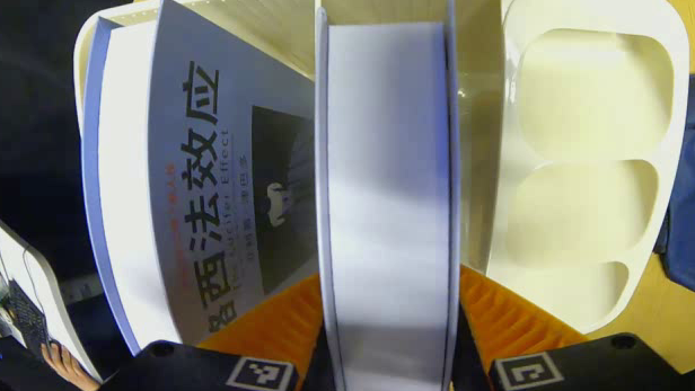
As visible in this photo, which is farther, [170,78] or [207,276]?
[207,276]

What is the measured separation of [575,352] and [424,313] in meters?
0.048

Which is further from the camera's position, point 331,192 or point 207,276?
point 207,276

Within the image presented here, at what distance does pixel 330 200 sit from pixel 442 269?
1.57 inches

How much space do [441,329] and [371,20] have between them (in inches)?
5.85

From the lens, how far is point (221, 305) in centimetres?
13.1

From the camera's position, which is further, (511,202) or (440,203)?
(511,202)

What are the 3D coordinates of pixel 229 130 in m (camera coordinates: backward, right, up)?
(-0.136, -0.048, 0.028)

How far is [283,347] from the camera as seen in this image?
0.096 m

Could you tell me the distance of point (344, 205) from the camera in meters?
0.102

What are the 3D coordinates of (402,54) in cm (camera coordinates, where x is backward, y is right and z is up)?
(-9.2, 1.5, 4.5)

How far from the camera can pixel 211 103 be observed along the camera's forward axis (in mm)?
121

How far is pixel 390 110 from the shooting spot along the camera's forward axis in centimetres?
9.5

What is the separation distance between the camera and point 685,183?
0.790 ft

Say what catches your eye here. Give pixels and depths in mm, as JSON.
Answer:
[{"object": "white bookshelf", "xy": [592, 81], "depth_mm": 117}, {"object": "grey cover", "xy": [208, 183], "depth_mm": 125}, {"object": "white book", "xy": [388, 183], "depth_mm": 99}]

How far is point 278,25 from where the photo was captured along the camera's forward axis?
0.535 feet

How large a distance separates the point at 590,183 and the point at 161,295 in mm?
176

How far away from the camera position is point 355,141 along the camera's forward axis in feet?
0.322
